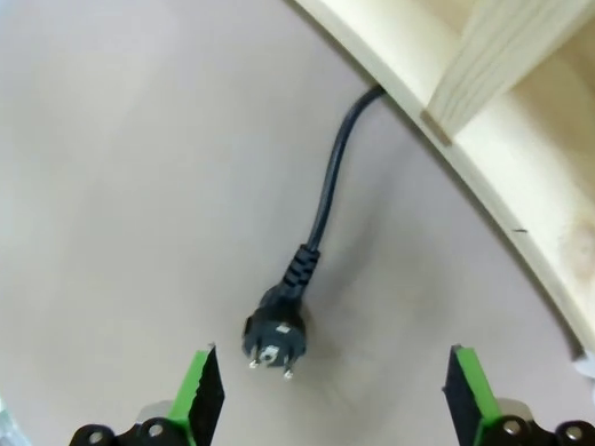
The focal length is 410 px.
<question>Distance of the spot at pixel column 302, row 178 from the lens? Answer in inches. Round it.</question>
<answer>Estimated at 10 inches.</answer>
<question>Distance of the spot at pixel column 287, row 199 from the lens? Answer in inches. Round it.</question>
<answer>Estimated at 10 inches.</answer>
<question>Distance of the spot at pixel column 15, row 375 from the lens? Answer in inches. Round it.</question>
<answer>Estimated at 11 inches.</answer>
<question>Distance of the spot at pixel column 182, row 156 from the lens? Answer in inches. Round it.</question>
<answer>Estimated at 10 inches.</answer>
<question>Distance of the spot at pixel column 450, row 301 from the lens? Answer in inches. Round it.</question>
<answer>Estimated at 9 inches.</answer>
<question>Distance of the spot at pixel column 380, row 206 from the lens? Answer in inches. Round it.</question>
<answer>Estimated at 9 inches.</answer>
